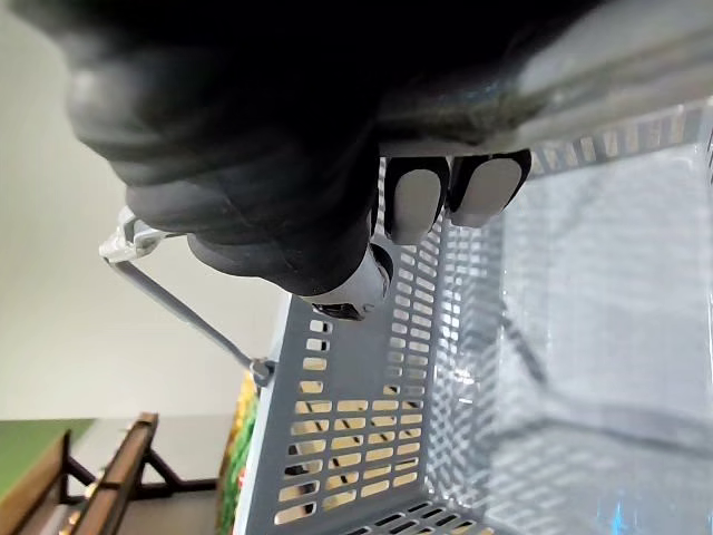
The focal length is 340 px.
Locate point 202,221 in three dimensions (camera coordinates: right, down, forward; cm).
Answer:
(-2.7, -1.1, 6.2)

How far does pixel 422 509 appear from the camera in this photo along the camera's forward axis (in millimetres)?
265

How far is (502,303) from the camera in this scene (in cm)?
29.2

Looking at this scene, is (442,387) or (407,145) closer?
(407,145)

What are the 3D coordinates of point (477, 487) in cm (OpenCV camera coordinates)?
(10.6, 17.0, 27.3)

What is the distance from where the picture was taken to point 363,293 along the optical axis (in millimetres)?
107

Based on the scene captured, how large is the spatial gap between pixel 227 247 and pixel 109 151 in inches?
1.08

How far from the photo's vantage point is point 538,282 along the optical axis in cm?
27.5

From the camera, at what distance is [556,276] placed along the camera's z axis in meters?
0.268

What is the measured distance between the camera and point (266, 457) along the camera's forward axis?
19.5cm

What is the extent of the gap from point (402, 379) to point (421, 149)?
0.248m

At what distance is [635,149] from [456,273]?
15.8 cm

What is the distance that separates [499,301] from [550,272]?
46 mm

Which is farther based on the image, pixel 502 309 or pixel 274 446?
pixel 502 309

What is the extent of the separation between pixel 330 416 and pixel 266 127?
0.209 metres

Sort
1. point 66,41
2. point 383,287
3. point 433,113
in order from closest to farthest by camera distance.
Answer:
point 66,41
point 433,113
point 383,287

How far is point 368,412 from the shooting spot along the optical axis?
9.94 inches

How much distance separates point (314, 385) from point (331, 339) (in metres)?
0.032

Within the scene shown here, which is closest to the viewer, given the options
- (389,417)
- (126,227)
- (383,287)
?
(126,227)

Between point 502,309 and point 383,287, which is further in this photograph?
point 502,309

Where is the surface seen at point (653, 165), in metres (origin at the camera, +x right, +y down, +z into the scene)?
(0.214, -0.079, 0.232)

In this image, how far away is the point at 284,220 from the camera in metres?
0.063

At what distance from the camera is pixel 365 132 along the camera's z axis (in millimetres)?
60
